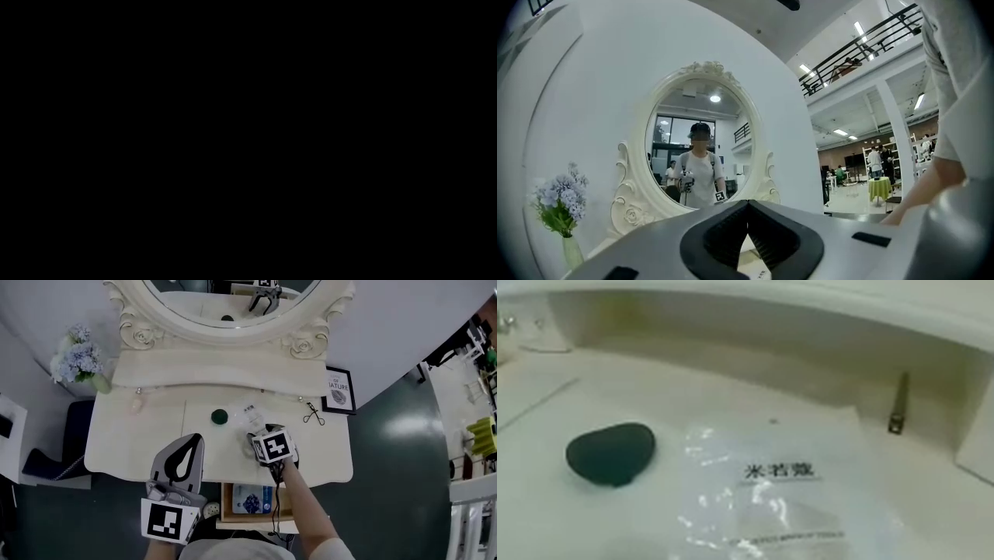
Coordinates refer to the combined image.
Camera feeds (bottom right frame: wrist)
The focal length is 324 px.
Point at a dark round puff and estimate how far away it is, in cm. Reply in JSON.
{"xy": [614, 455], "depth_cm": 18.7}
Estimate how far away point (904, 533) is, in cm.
14.4
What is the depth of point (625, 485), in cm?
18.3
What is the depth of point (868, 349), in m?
0.261
